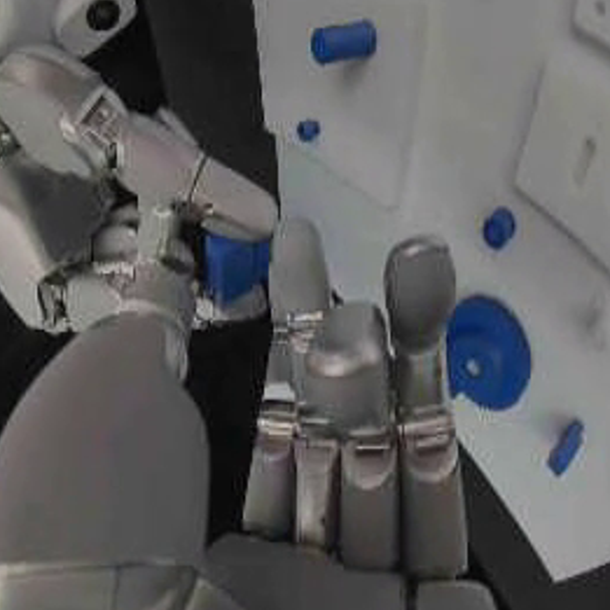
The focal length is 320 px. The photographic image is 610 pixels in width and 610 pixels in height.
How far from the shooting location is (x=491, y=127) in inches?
5.63

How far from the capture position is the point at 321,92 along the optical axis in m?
0.21

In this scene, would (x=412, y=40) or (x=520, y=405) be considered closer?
(x=412, y=40)

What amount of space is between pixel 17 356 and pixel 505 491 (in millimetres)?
1188

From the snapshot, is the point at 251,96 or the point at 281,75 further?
the point at 251,96

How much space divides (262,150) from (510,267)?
0.28 m

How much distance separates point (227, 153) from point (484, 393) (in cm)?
40.3

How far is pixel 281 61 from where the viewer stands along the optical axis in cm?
23.1

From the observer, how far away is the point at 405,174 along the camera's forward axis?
201mm

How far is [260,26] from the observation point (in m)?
0.23

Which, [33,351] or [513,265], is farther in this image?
[33,351]

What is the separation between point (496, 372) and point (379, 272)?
11.7cm

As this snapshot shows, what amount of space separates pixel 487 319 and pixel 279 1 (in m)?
0.22

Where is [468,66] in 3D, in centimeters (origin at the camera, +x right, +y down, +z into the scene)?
(8.5, -9.6, 13.9)

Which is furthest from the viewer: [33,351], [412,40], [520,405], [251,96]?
[33,351]

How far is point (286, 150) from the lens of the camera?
30.6cm

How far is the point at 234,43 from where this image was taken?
11.93 inches

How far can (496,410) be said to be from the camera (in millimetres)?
186

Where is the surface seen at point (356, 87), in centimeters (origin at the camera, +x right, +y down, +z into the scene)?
(3.6, -10.9, 18.8)

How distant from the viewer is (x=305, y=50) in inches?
8.10

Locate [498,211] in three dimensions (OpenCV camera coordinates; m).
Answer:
(0.101, -0.040, 0.153)

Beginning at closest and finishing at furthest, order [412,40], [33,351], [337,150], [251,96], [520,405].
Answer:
[412,40]
[520,405]
[337,150]
[251,96]
[33,351]

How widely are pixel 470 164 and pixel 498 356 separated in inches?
3.35
